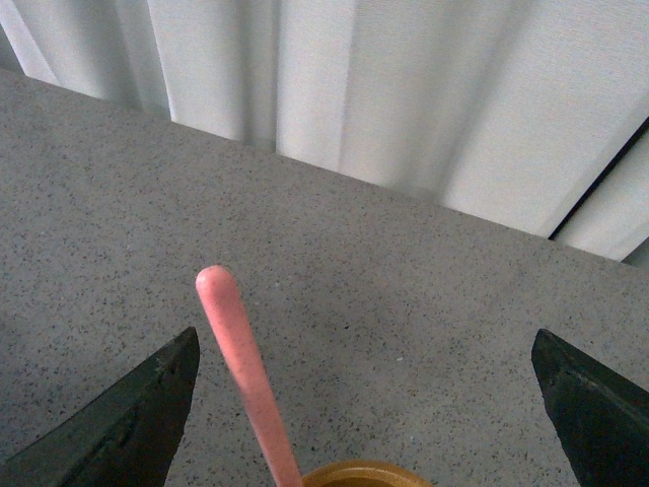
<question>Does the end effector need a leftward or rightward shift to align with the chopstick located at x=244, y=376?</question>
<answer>Left.</answer>
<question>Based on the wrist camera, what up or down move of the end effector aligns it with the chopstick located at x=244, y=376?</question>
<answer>Down: 0.003 m.</answer>
